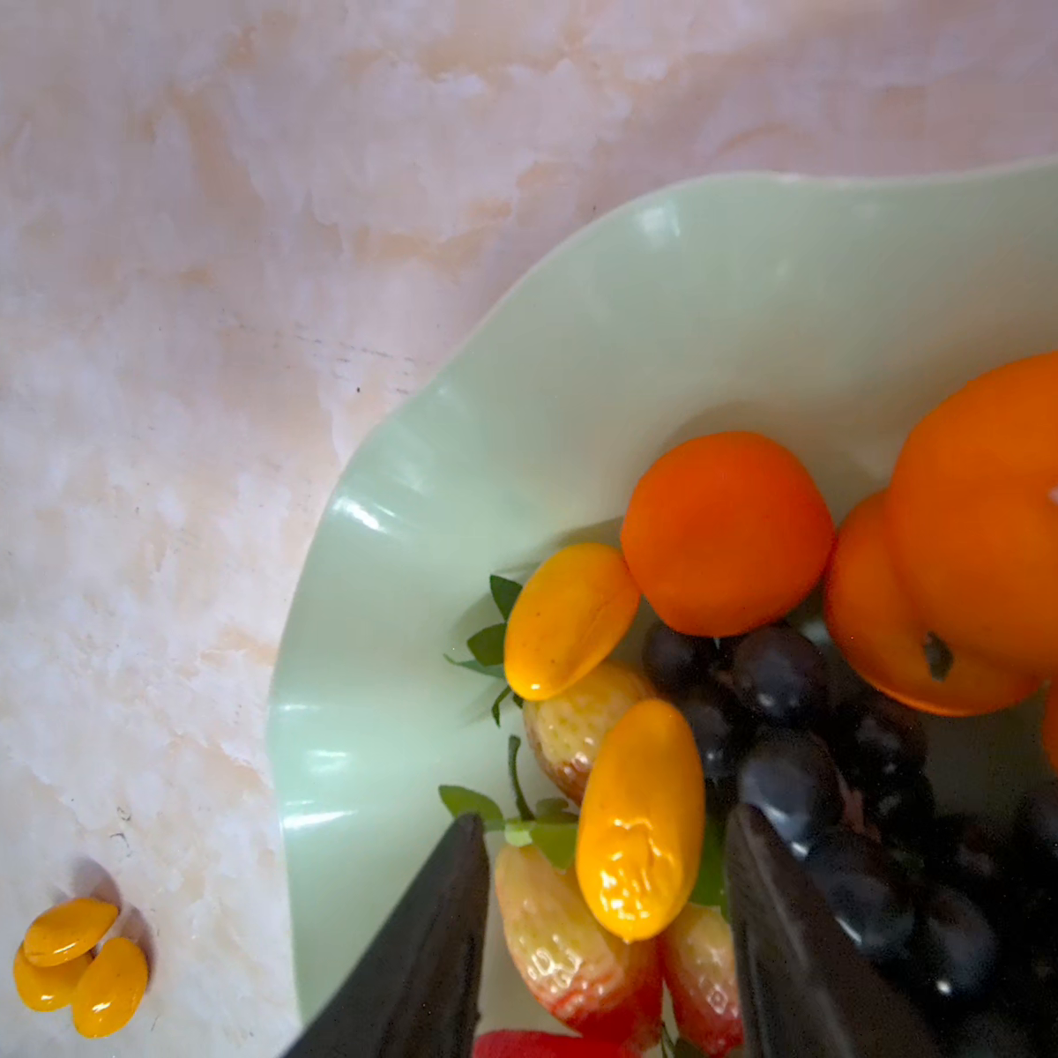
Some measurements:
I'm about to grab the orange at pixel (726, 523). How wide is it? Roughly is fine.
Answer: 4 cm.
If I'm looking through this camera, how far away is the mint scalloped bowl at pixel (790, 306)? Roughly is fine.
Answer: 9 cm.
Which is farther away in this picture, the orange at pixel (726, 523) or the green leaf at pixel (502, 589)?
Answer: The green leaf.
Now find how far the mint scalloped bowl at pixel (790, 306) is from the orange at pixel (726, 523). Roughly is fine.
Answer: 4 cm.
